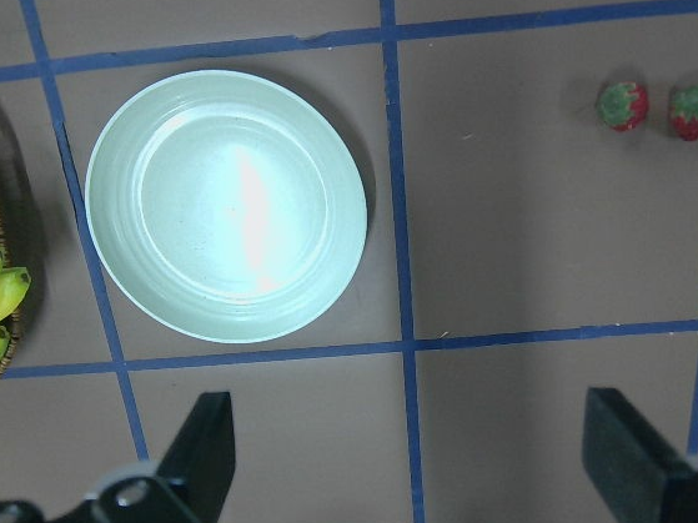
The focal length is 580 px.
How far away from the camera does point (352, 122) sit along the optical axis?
410 mm

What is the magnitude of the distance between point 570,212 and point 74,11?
37.2 centimetres

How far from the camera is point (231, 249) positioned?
440mm

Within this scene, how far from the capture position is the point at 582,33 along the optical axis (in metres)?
0.383

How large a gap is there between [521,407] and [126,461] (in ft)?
1.141

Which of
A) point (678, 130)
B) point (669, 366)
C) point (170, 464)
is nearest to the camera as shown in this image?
point (170, 464)

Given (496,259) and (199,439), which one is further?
(496,259)

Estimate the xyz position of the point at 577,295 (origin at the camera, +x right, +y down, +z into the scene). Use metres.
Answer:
(0.178, 0.026, 0.450)

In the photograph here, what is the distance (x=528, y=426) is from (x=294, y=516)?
0.228 metres

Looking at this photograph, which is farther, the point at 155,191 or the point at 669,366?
the point at 669,366

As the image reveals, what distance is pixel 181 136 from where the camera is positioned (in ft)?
1.347

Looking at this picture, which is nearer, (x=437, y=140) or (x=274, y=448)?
(x=437, y=140)

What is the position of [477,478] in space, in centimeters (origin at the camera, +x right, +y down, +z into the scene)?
(11.4, 19.3, 51.5)

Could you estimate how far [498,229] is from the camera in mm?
434

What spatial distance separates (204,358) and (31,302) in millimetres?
142

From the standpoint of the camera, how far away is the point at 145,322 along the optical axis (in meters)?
0.473

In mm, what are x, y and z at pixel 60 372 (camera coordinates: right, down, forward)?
(-240, 93, 493)

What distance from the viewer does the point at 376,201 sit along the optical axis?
0.430 metres

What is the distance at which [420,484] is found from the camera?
1.707ft

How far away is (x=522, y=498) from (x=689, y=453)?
149 millimetres

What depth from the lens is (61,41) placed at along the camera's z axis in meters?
0.401

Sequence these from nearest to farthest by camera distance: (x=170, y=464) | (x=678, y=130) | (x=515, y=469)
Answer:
(x=170, y=464), (x=678, y=130), (x=515, y=469)

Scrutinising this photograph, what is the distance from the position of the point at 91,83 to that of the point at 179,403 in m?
0.263
